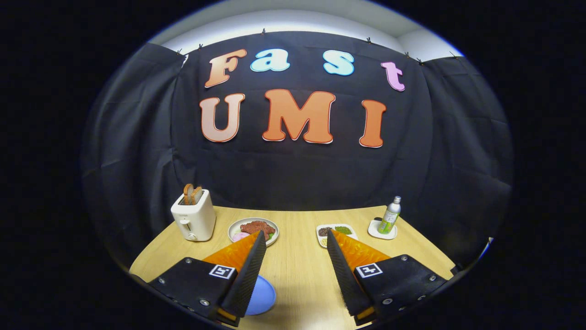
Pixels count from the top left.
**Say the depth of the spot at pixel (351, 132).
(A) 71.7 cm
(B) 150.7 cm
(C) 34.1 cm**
A

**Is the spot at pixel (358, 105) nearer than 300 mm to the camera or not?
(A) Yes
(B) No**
B

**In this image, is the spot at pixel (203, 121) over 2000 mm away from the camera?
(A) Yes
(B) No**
B

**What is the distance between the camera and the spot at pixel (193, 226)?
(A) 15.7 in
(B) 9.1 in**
A

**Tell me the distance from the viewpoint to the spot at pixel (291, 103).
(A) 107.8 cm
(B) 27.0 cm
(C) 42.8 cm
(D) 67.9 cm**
D

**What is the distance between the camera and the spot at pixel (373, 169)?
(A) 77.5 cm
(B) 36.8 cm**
A

